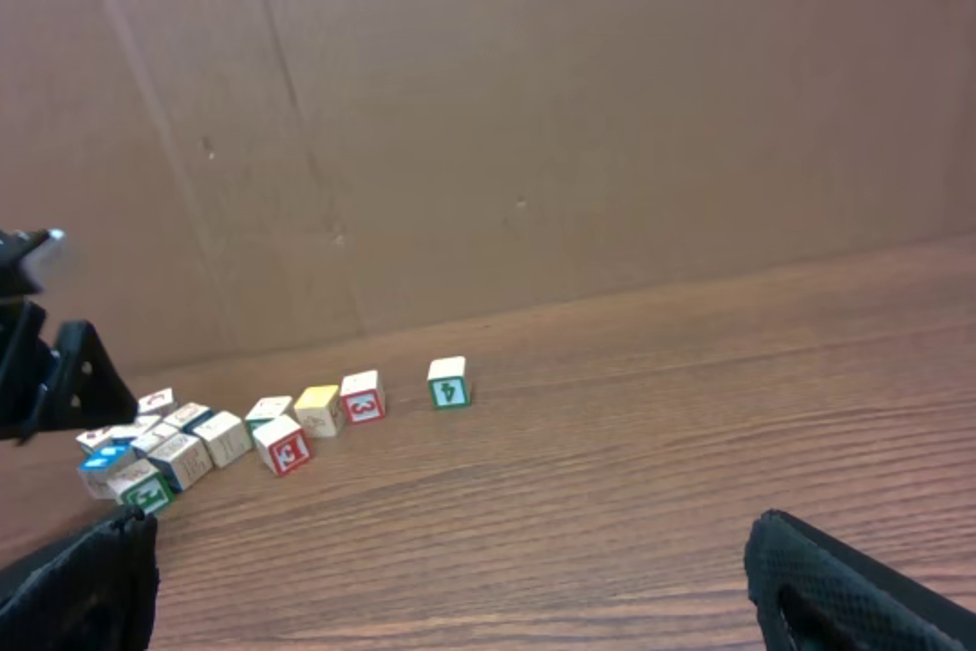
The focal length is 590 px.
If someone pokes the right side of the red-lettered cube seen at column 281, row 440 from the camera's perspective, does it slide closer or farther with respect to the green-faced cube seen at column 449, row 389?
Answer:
farther
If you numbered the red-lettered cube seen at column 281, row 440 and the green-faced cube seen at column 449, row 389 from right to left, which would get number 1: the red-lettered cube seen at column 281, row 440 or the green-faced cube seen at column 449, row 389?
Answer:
the green-faced cube
